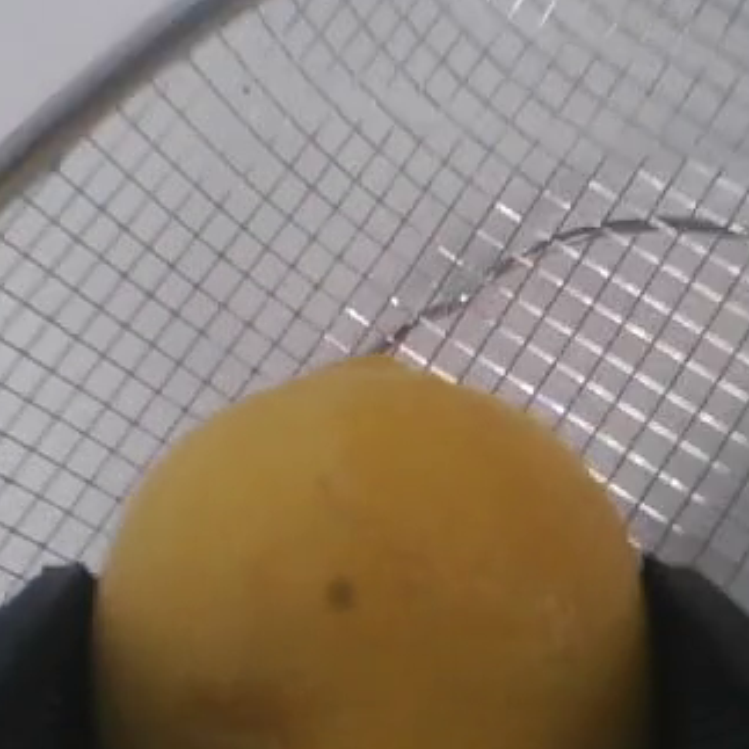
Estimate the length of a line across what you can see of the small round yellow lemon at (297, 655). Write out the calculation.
Physical size ≈ 5.0 cm
Endpoints: (98, 655), (645, 655)
Size in the image = 645 − 98 = 547 px
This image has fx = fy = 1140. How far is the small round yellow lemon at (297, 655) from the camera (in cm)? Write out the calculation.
Depth = focal length × physical size / size in the image = 1140 × 5.0 / 547 = 10.4 cm
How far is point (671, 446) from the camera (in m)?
0.197
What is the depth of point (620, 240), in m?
0.206
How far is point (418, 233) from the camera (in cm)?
20.5
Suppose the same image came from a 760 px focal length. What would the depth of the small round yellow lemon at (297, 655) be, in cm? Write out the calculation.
Depth = focal length × physical size / size in the image = 760 × 5.0 / 547 = 6.9 cm
